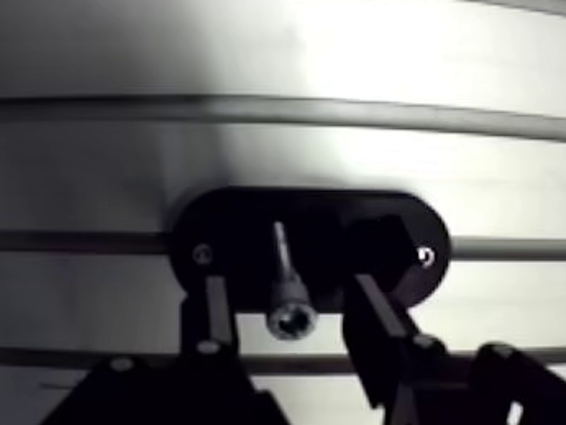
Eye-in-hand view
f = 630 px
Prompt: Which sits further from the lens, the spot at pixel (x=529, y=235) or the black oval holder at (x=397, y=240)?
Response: spot at pixel (x=529, y=235)

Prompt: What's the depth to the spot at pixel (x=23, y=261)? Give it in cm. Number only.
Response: 22.3

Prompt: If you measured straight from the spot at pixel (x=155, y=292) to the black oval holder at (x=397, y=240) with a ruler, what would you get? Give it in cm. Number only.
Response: 9.2

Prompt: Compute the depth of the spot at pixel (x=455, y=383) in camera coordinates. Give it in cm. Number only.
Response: 12.1

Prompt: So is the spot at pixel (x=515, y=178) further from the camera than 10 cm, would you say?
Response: yes

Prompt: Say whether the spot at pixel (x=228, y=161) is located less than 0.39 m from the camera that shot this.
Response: yes

